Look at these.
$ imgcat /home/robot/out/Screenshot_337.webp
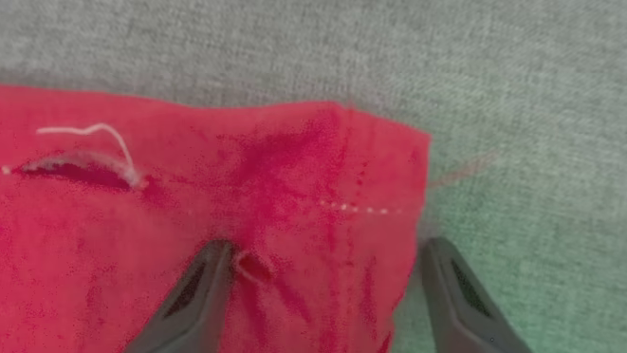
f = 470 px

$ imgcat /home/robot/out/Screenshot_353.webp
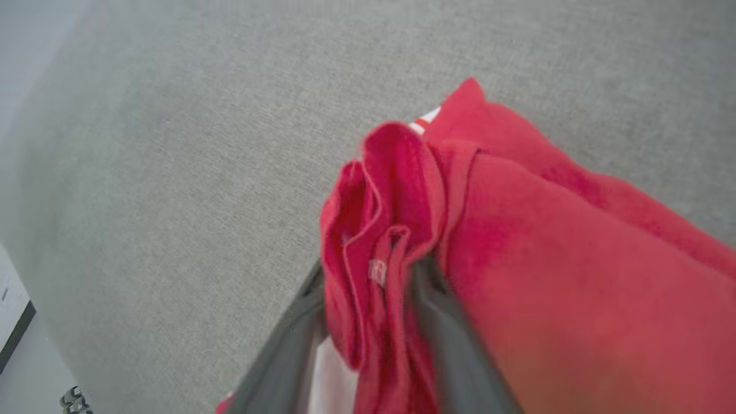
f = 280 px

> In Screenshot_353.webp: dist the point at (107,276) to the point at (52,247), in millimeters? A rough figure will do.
Approximately 90mm
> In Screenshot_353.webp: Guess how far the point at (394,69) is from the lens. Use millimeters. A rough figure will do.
Approximately 148mm
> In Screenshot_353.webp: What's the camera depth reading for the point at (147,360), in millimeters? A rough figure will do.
Approximately 157mm
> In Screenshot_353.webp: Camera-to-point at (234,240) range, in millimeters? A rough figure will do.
Approximately 148mm
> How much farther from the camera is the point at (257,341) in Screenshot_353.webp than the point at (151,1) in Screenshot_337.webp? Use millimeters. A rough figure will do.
21mm
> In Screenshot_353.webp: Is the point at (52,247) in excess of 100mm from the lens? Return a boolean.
True
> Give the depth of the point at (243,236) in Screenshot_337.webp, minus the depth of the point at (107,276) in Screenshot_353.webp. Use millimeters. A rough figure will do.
-80mm
